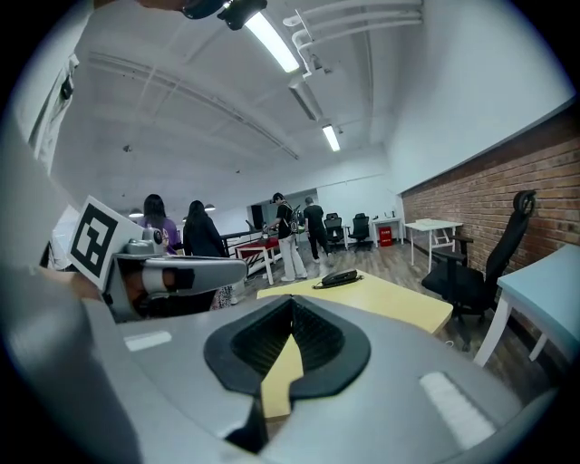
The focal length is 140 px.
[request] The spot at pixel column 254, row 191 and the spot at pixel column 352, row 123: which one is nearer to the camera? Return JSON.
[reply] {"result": "spot at pixel column 352, row 123"}
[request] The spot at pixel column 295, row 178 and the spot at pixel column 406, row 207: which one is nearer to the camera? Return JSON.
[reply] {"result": "spot at pixel column 406, row 207"}
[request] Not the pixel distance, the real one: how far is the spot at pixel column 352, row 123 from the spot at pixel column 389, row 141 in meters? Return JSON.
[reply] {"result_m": 1.21}
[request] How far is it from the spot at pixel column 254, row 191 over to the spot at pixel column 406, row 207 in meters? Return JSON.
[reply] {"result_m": 5.36}
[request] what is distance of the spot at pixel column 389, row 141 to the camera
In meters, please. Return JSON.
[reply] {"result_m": 2.87}
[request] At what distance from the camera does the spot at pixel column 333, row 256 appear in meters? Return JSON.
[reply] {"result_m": 3.50}
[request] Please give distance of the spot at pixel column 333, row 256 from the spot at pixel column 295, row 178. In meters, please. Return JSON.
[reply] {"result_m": 2.97}
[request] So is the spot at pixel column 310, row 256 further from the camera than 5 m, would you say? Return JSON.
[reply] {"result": false}
